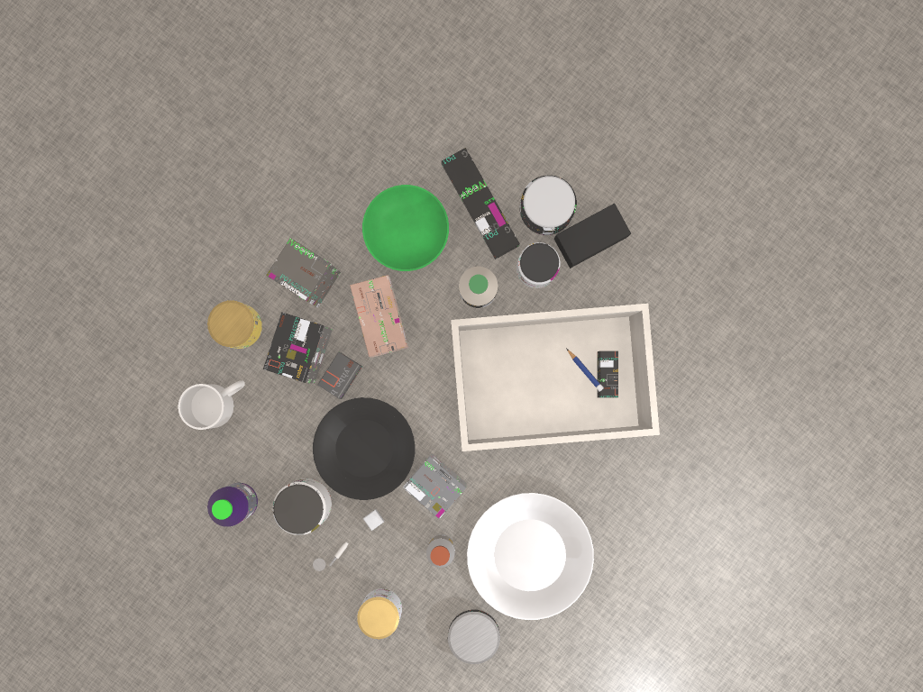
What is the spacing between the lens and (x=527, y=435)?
277.2cm

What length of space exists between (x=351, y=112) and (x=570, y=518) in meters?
0.759

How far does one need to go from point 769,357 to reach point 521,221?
46.4cm

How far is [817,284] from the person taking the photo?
2807 mm

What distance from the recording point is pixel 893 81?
2815mm

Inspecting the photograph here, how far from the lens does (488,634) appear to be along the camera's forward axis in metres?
2.760

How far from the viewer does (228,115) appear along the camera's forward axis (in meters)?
2.820

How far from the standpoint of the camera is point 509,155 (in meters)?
2.816

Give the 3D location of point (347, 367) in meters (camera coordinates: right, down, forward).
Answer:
(-0.184, 0.034, 2.762)

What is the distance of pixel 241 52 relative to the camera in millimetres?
2823

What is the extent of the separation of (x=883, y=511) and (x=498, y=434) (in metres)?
0.644

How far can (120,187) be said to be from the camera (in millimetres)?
2818

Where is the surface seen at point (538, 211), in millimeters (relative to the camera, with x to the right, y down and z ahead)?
(122, -213, 2706)

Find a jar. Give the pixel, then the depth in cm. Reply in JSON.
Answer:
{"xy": [547, 204], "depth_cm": 270.6}

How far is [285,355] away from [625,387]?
1.855 feet
